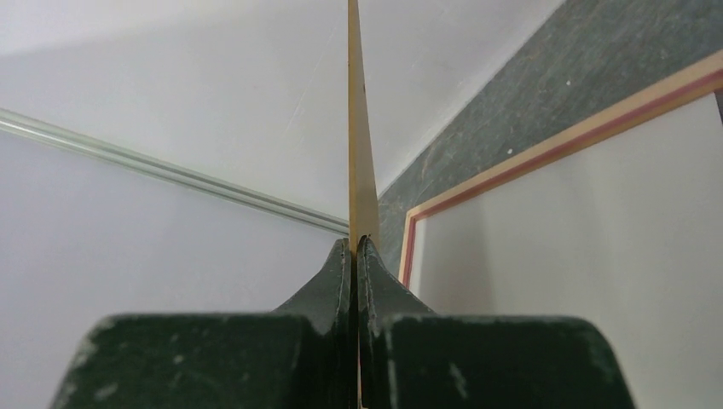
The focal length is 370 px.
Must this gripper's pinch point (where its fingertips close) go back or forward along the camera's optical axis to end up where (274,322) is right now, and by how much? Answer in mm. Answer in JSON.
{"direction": "back", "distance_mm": 116}

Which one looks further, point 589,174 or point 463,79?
point 463,79

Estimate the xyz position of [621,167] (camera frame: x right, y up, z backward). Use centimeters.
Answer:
(23.0, 3.4, -32.0)

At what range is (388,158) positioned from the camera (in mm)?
750

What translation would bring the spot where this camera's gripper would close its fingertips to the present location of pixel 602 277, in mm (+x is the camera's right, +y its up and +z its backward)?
(205, -43, -157)

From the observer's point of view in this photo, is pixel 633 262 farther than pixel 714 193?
Yes

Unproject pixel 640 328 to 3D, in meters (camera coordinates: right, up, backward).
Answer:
(0.208, -0.091, -0.270)

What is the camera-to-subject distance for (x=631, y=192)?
0.306m

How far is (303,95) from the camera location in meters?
0.641

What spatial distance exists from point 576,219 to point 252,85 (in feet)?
1.745

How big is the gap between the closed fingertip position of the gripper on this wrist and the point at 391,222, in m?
0.563

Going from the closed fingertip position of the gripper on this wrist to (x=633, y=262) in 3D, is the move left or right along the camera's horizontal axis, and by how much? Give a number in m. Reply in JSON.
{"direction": "right", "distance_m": 0.218}

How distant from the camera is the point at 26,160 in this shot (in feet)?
2.279

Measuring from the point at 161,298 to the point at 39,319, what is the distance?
0.572ft

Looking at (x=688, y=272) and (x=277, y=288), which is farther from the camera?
(x=277, y=288)

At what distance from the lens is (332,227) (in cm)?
93.1

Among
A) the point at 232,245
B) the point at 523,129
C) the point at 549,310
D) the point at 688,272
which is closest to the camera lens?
the point at 688,272

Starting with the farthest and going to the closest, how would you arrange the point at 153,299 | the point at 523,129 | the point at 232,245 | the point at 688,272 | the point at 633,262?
the point at 232,245, the point at 153,299, the point at 523,129, the point at 633,262, the point at 688,272

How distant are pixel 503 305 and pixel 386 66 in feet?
1.300

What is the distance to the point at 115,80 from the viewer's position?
64.1 cm

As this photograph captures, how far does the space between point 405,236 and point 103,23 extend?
57.5 cm

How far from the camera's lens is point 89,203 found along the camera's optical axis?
0.710 meters

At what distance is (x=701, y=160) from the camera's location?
0.267 metres

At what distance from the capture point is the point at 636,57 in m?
0.341

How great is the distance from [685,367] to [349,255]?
0.262 meters

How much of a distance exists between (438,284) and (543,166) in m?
0.209

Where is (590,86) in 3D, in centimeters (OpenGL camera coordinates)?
(23.9, 12.4, -37.9)
